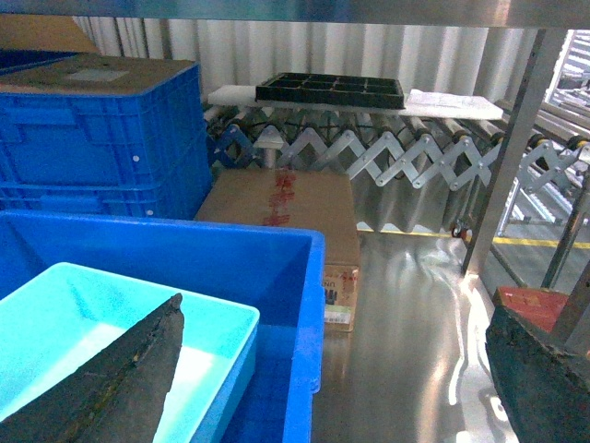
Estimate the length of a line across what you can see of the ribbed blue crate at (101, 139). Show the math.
Physical span ≈ 15.5 cm
Edges: (95, 95), (108, 185)
Apparent span = √((108 - 95)² + (185 - 95)²) = 91 px
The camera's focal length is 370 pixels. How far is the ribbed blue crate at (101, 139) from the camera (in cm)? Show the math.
Depth = focal length × physical span / apparent span = 370 × 15.5 / 91 = 63.0 cm
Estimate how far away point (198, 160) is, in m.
0.94
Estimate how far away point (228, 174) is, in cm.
106.6
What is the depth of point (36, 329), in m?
0.50
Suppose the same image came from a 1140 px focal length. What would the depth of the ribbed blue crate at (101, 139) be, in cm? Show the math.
Depth = focal length × physical span / apparent span = 1140 × 15.5 / 91 = 194.2 cm
